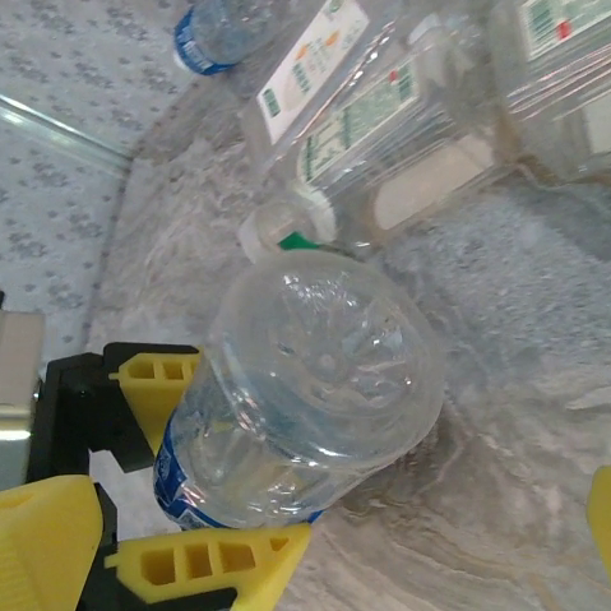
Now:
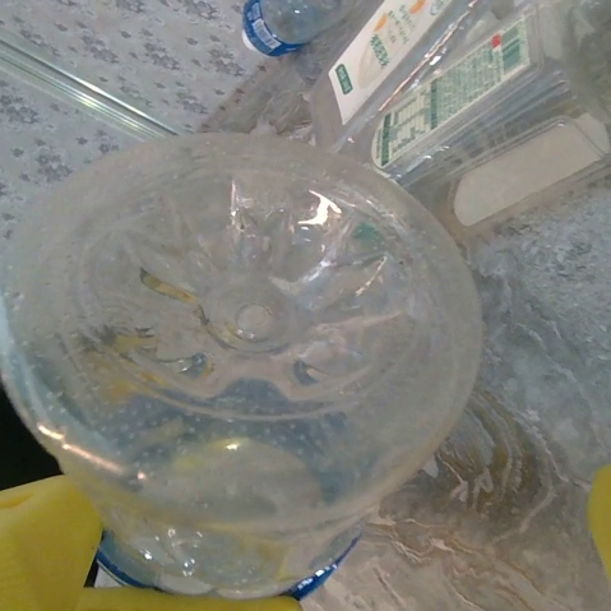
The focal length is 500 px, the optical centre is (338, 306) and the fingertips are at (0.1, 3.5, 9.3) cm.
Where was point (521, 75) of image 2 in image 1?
[412, 106]
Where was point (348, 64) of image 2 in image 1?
[275, 89]
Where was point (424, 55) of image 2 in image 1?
[338, 83]
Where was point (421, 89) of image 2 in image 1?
[336, 115]
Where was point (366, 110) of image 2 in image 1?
[292, 131]
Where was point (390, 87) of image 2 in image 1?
[312, 111]
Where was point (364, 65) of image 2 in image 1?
[288, 91]
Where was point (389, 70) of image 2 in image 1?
[310, 96]
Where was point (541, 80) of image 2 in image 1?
[427, 111]
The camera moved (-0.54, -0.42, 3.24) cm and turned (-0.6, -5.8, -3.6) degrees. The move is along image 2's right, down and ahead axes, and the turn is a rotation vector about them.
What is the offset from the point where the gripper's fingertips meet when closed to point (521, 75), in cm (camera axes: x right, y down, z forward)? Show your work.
Same point in image 1: (412, 106)
Lens distortion: small
Corrected for the turn = (412, 106) rotated by (0.6, 5.8, 3.6) degrees = (478, 102)
Parallax in x = 478 - 521 = -43 px
Pixels from centre = 478 - 338 = 140 px
Depth = (focal length * move right - pixels from centre * move ahead) / parallax = (500 * (-0.54) - 140 * 3.24) / (-43) = (-270 - 453.6) / (-43) = -723.6 / (-43) = 16.8 cm
Right of the camera = (x - centre x) * depth / focal length = (521 - 338) * 16.8 / 500 = 6.1 cm
Down from the camera = (y - centre y) * depth / focal length = (75 - 306) * 16.8 / 500 = -7.8 cm
From the fingertips = (right, down, depth) - fingertips = (6.1, -7.8, 16.8) - (0.1, 3.5, 9.3) = (6.0, -11.3, 7.5) cm
Between the fingers? no
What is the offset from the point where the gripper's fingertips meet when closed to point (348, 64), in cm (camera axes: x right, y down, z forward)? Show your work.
Same point in image 1: (275, 89)
Lens distortion: small
Corrected for the turn = (275, 89) rotated by (0.6, 5.8, 3.6) degrees = (340, 82)
Parallax in y = 82 - 64 = 18 px
Pixels from centre = 82 - 306 = -224 px
Depth = (focal length * move down - pixels from centre * move ahead) / parallax = (500 * (-0.42) - (-224) * 3.24) / 18 = (-210 - (-725.76)) / 18 = 515.76 / 18 = 28.7 cm
Right of the camera = (x - centre x) * depth / focal length = (348 - 338) * 28.7 / 500 = 0.6 cm
Down from the camera = (y - centre y) * depth / focal length = (64 - 306) * 28.7 / 500 = -13.9 cm
From the fingertips = (right, down, depth) - fingertips = (0.6, -13.9, 28.7) - (0.1, 3.5, 9.3) = (0.5, -17.4, 19.4) cm
Between the fingers? no
